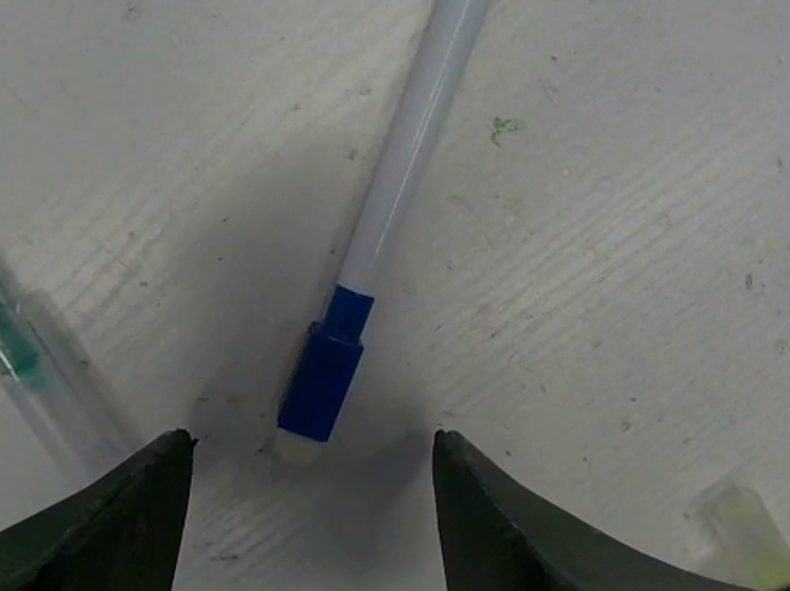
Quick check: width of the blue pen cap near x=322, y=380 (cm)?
1.2 cm
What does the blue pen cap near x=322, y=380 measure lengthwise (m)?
0.033 m
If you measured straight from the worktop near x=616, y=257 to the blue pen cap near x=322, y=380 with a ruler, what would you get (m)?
0.073 m
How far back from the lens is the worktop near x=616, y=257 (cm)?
15.2 cm
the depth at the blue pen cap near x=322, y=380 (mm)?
143 mm
